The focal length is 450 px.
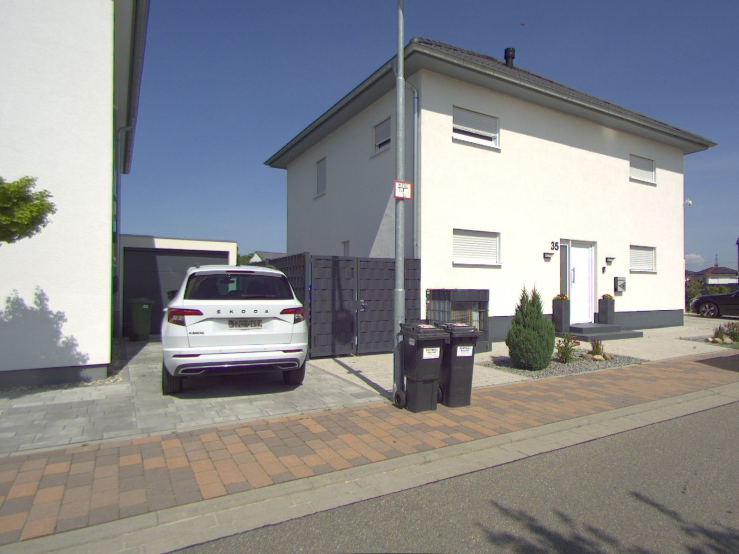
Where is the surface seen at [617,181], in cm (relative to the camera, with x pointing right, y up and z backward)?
(728, 269, -1295)

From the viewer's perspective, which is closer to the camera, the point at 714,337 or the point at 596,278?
the point at 714,337

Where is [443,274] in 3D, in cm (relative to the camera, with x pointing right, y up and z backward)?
(163, 5, -985)

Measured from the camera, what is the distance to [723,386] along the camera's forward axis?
20.5 ft

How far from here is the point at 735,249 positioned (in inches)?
1958

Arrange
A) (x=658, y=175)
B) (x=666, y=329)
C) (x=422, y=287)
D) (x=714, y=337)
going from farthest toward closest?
(x=658, y=175) > (x=666, y=329) > (x=714, y=337) > (x=422, y=287)

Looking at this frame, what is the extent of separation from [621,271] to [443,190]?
6864mm

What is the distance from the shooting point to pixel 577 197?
476 inches

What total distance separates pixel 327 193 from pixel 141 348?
6.71 m

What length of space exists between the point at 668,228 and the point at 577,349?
8239 millimetres

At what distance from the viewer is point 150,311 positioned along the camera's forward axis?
12.4 metres

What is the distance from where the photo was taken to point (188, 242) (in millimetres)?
12705

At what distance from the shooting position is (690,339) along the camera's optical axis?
10619mm

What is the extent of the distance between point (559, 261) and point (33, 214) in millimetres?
11006

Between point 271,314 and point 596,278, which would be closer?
point 271,314

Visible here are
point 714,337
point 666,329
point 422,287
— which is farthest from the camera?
point 666,329

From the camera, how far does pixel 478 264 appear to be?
33.9 ft

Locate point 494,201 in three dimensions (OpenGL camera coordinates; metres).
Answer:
(2.94, 1.71, -10.55)

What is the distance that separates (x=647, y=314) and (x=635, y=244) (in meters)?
2.13

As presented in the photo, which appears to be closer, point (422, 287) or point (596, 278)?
point (422, 287)

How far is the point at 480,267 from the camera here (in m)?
10.4

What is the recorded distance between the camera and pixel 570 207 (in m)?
11.9

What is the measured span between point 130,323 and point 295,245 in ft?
21.2
